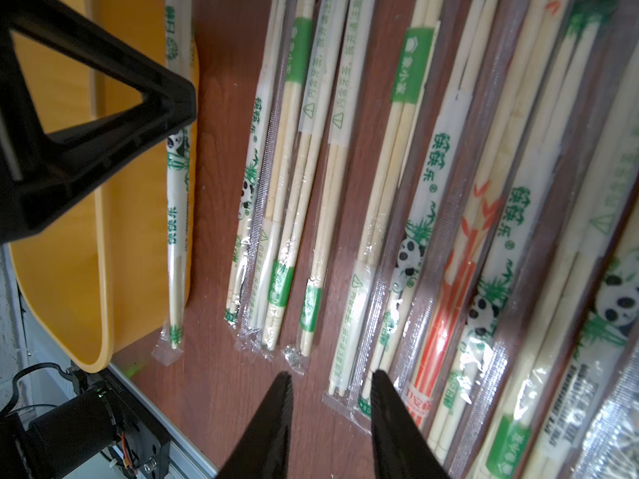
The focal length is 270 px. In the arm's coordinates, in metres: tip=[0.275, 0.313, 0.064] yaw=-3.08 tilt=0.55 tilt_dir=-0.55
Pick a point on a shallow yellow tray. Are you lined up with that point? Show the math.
Shallow yellow tray: pixel (68, 262)
Going straight down, the gripper lands at: (382, 330)
Offset right in the image ≈ -0.285 m
Offset up in the image ≈ 0.006 m
Image right, in the arm's axes = (cos(yaw), sin(yaw)) = (cos(-3.08), sin(-3.08)) = (-0.998, -0.062)
Image up, in the arm's axes = (-sin(yaw), cos(yaw)) = (0.062, -0.998)
Move = offset right × image right + offset up × image up = -0.285 × (-0.998, -0.062) + 0.006 × (0.062, -0.998) = (0.285, 0.012) m
Goal = tip + move = (0.275, 0.313) + (0.285, 0.012) = (0.560, 0.325) m
Length of the move = √(0.285² + 0.012²) = 0.285 m
Lined up (within 0.02 m)? 0.285 ≥ 0.02, so no
